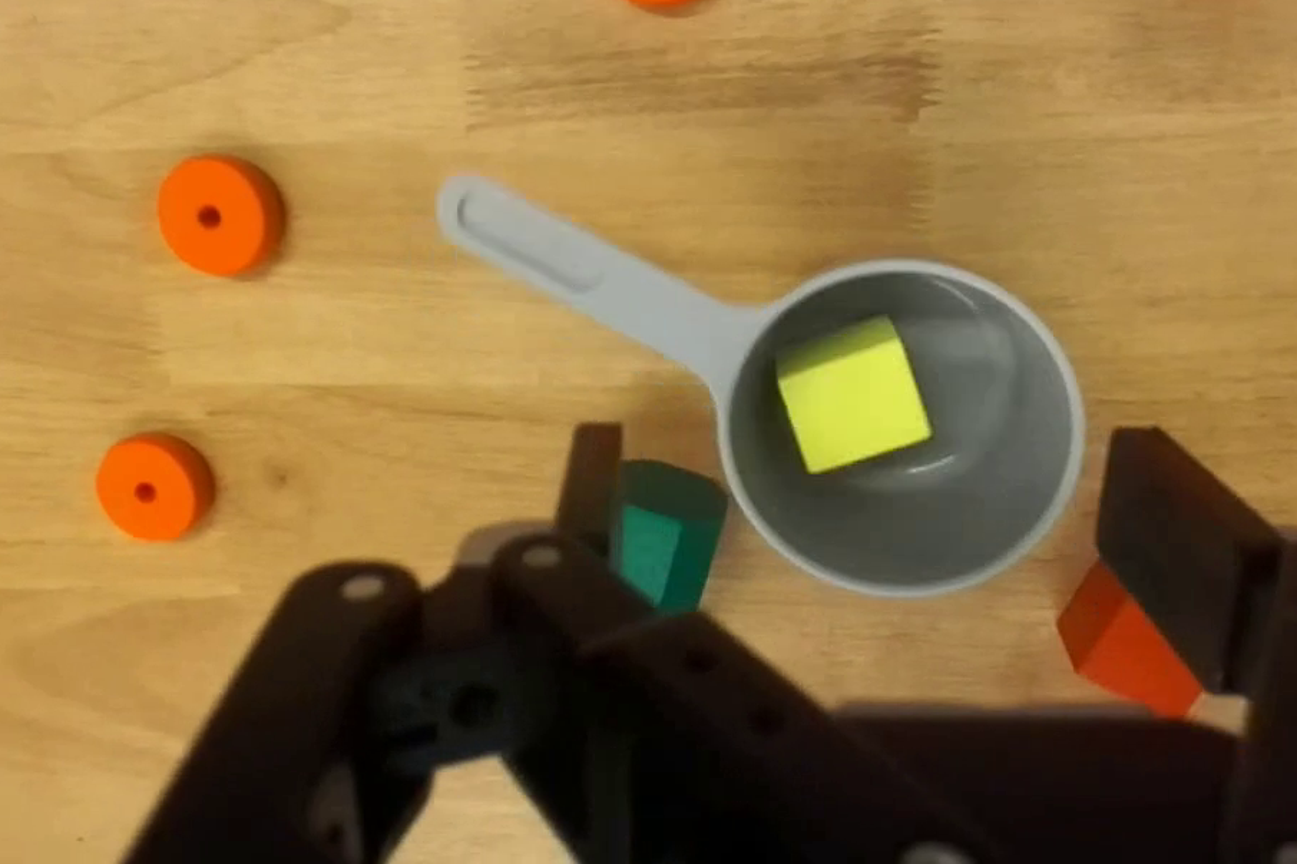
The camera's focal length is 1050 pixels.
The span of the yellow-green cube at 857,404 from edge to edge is 3.5 cm.
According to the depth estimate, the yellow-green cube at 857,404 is 28.0 cm from the camera.
